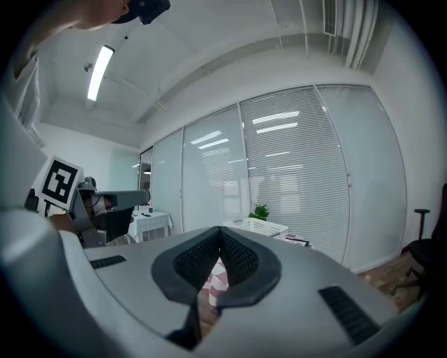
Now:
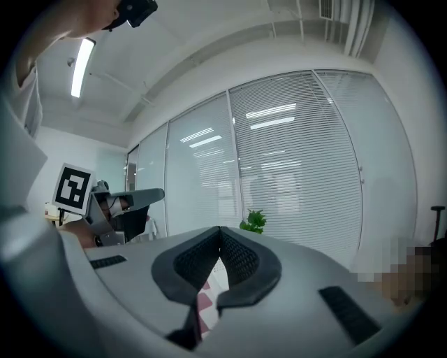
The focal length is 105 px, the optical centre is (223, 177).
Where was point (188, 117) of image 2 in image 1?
[202, 125]
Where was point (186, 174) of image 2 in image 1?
[202, 175]
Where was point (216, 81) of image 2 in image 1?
[227, 92]
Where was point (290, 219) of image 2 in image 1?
[288, 213]
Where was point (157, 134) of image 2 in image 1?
[172, 138]
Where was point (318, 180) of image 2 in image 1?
[311, 183]
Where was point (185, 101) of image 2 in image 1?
[198, 109]
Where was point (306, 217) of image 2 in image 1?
[301, 211]
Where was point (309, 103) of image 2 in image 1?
[308, 116]
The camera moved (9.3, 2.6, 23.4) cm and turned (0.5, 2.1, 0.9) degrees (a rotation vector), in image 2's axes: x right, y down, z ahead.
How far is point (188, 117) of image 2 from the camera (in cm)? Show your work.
Same point in image 1: (202, 125)
Lens distortion: too large to triangulate
Depth ~ 136.4 cm
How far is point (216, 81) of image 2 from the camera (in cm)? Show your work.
Same point in image 1: (227, 92)
Lens distortion: too large to triangulate
Depth ~ 121.7 cm
